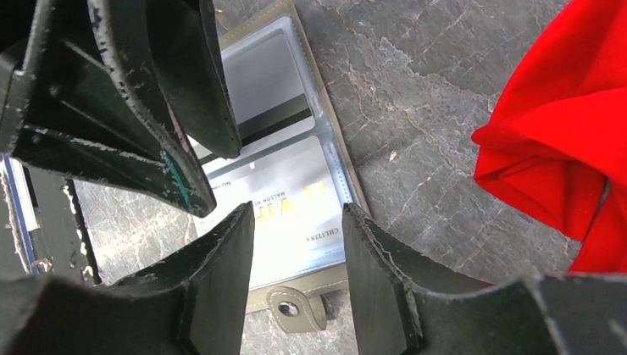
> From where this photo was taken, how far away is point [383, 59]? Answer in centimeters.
Looks like 18.6 cm.
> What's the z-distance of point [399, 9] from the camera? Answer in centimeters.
About 18.4 cm.
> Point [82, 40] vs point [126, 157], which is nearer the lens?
Point [82, 40] is nearer the lens.
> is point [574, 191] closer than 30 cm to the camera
Yep.
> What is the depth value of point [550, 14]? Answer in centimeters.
Looks like 15.9 cm.
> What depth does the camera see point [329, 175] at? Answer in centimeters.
About 18.5 cm from the camera.
